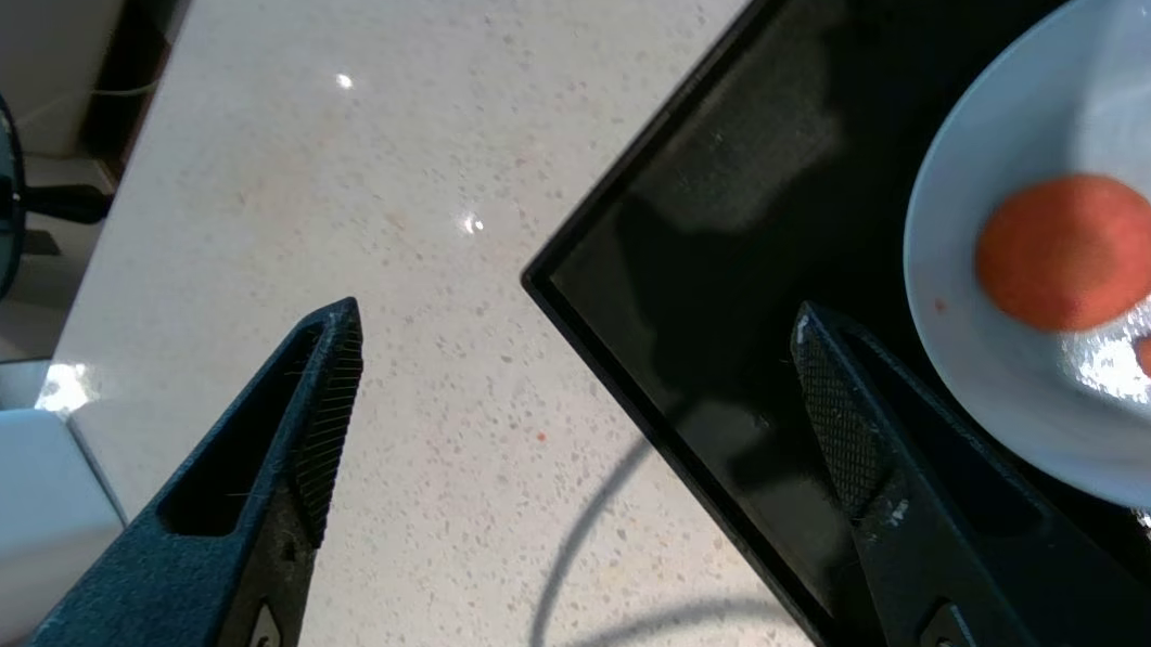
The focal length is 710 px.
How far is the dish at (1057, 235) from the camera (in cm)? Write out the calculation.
True size ≈ 10.9 cm
Edge pixels: (1057, 10), (1057, 478)
Apparent size = 478 - 10 = 468 px
Distance = focal length * true size / apparent size = 710 * 10.9 / 468 = 16.5 cm
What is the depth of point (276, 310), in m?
0.406
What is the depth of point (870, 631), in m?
0.235
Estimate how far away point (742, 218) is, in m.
0.252
